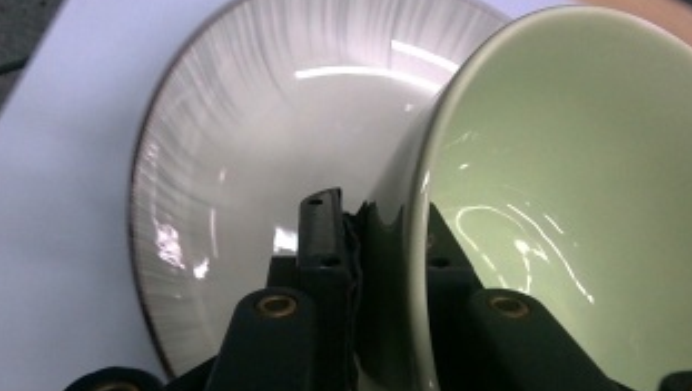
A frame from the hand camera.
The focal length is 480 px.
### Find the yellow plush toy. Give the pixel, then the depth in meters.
Yellow plush toy not visible.

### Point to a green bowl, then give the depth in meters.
(615,205), 0.157 meters

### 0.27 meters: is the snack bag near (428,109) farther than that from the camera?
Snack bag not found.

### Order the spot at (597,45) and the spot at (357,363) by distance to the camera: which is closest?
The spot at (357,363).

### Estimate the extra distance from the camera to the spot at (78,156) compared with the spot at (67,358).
0.021 meters.

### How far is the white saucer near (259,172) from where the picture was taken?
0.147 meters.

